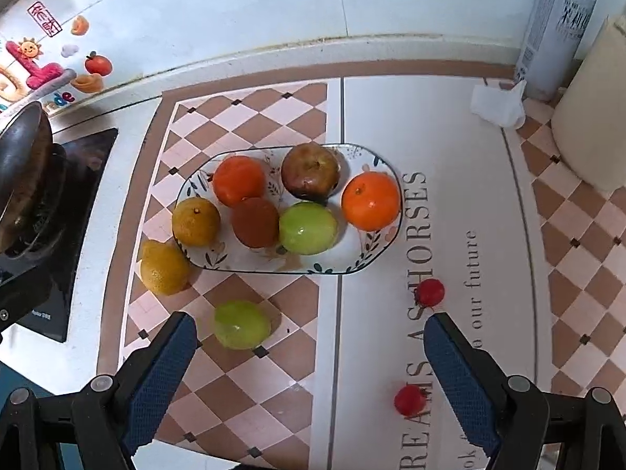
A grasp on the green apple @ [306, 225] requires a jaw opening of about 0.06 m.
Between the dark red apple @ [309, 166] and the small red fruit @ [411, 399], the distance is 0.26 m.
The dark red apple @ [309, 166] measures 0.06 m across.
